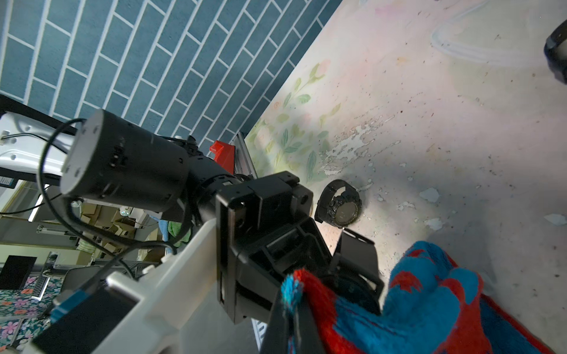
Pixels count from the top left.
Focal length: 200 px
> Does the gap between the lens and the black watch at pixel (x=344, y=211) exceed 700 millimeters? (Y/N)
N.
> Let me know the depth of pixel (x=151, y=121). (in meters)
~0.568 meters.
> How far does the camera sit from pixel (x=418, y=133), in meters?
~0.292 meters.
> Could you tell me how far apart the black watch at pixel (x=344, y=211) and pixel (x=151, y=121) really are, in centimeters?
~57.9 centimeters.
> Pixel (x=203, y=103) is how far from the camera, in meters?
~0.593 meters.
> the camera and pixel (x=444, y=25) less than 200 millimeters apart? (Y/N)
N.
